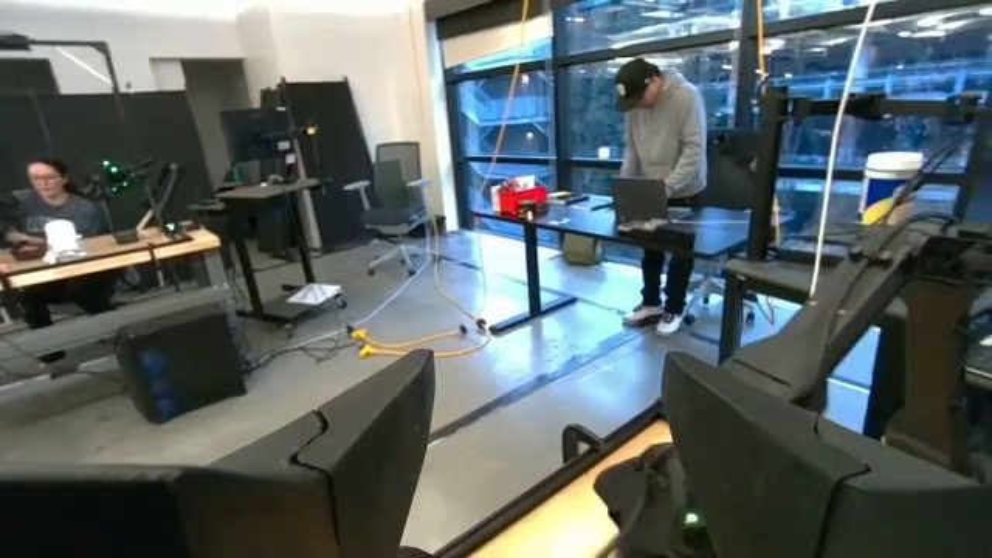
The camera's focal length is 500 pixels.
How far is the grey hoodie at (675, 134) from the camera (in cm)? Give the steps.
True size ≈ 40.5 cm
Edges: (626, 134), (706, 134)
Apparent size = 706 - 626 = 80 px
Distance from the camera = focal length * true size / apparent size = 500 * 40.5 / 80 = 253.1 cm
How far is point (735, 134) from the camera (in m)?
3.250
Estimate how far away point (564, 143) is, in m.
4.622
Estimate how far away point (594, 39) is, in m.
4.102
